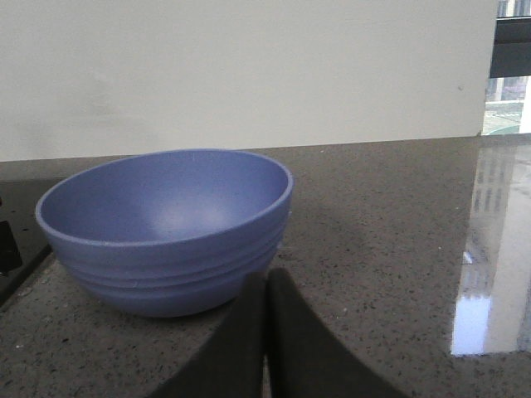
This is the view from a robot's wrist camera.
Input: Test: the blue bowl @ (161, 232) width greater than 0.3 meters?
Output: No.
